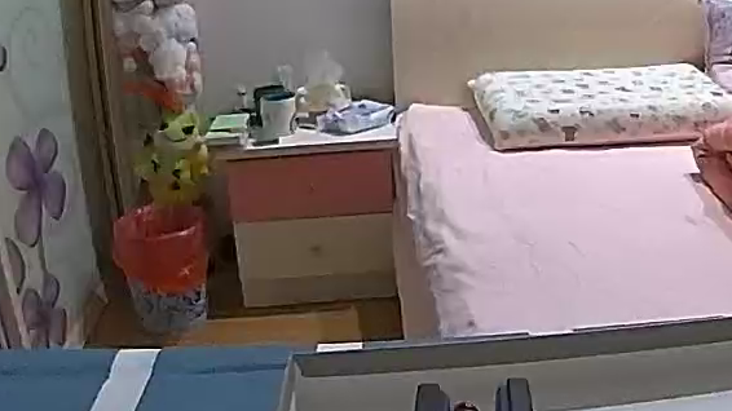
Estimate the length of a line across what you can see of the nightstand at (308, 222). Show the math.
True span ≈ 47.0 cm
Endpoints: (303, 131), (314, 301)
Span in pixels = sqrt((314 - 303)^2 + (301 - 131)^2) = 170 px
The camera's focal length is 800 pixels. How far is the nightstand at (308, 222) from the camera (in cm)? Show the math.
Depth = focal length * true span / span in pixels = 800 * 47.0 / 170 = 221.2 cm
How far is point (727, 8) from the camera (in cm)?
224.8
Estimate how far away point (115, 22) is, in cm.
199.9
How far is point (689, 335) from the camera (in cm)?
43.7
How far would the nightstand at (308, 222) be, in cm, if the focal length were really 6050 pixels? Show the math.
Depth = focal length * true span / span in pixels = 6050 * 47.0 / 170 = 1672.6 cm
